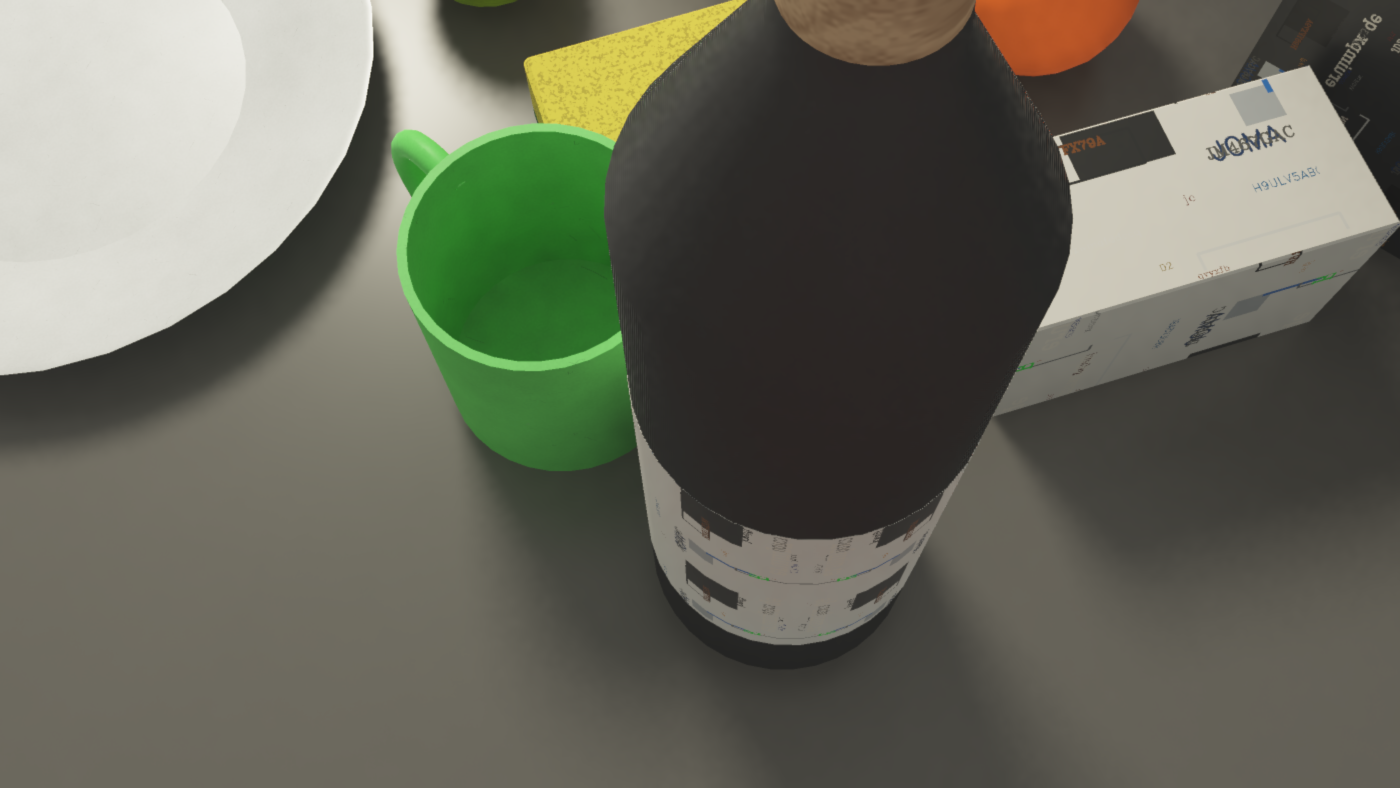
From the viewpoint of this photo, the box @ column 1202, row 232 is 17.1 in away.
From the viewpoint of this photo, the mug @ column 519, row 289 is 19.9 in away.
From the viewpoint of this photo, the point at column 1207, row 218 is 17.1 in away.
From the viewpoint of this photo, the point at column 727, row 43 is 8.6 in away.
